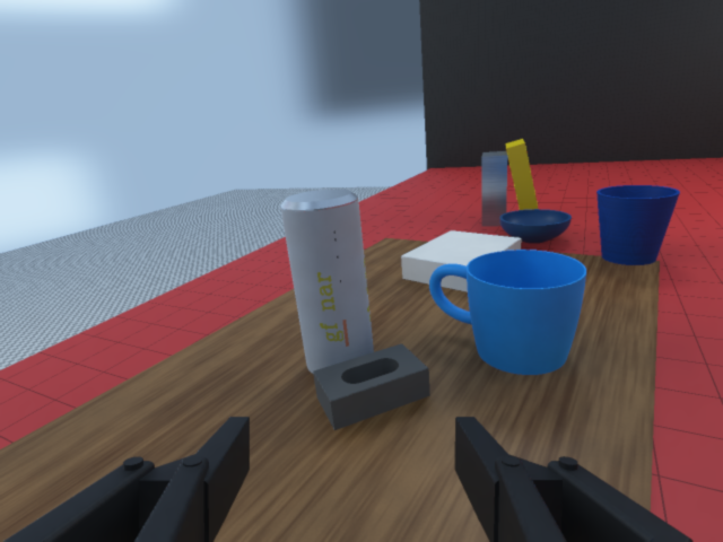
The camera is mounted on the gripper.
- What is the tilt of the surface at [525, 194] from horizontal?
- ~90°
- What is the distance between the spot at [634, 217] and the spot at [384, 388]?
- ~0.34 metres
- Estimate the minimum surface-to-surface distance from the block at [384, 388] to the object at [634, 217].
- ~0.30 metres
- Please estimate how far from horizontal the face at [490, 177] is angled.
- ~90°
